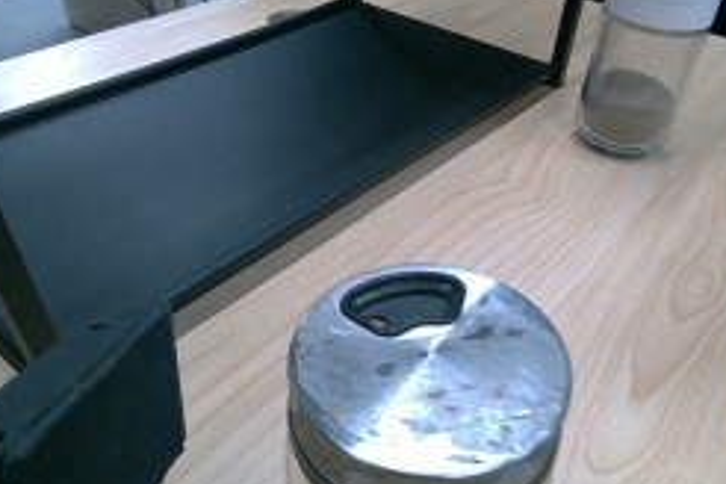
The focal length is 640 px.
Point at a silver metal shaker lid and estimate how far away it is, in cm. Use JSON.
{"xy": [429, 364], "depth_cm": 13.1}
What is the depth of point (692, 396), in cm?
27.2
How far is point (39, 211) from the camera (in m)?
0.32
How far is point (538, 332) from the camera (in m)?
0.14
